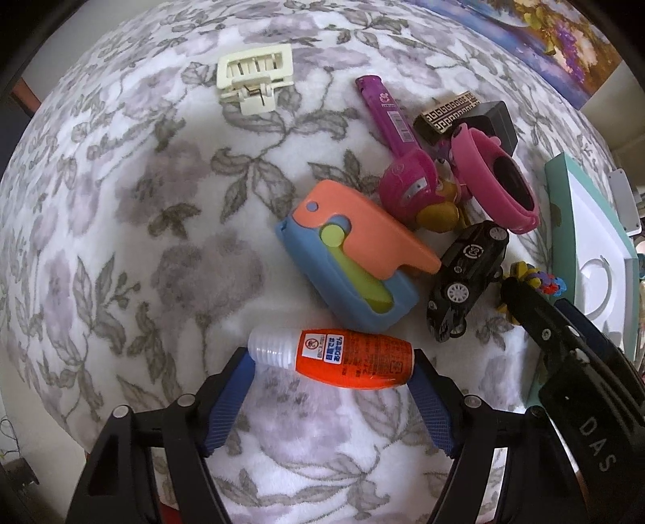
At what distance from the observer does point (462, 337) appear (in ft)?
0.42

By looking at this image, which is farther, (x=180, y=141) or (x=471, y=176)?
(x=180, y=141)

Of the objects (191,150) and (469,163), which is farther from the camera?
(191,150)

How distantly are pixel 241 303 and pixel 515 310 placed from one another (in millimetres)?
148

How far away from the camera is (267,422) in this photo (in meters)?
0.12

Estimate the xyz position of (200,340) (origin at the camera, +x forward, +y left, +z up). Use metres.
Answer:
(0.116, 0.067, -0.030)

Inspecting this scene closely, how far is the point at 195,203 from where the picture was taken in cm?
12.3

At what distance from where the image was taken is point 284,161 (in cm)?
13.0

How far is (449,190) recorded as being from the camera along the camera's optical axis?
0.10 meters

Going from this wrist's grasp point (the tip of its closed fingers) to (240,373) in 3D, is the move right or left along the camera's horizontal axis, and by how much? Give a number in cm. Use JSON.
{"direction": "left", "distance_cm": 3.5}

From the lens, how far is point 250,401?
0.380 ft

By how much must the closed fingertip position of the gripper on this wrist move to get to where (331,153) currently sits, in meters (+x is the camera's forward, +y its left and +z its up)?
(0.002, -0.003, 0.112)

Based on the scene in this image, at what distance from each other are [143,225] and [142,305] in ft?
0.16

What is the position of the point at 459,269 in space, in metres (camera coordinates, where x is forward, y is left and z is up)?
(0.104, -0.062, 0.007)

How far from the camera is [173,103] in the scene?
0.415 feet

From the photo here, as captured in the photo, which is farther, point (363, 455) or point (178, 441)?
point (363, 455)

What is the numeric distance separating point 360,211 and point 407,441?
13.1 centimetres

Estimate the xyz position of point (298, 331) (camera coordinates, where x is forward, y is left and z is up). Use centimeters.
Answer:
(10.8, 1.3, -2.1)

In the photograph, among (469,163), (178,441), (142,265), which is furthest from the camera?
(142,265)

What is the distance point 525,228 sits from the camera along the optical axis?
0.10 m

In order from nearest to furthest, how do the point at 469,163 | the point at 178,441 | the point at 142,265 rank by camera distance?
the point at 178,441, the point at 469,163, the point at 142,265

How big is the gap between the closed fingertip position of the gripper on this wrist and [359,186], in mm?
92

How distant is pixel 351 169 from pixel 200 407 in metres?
0.14

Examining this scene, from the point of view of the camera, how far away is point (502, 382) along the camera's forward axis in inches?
5.10

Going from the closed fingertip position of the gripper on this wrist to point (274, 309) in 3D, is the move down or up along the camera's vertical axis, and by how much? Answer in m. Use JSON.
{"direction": "up", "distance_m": 0.022}

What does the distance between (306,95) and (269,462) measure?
9.25 inches

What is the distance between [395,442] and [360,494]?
4.5 centimetres
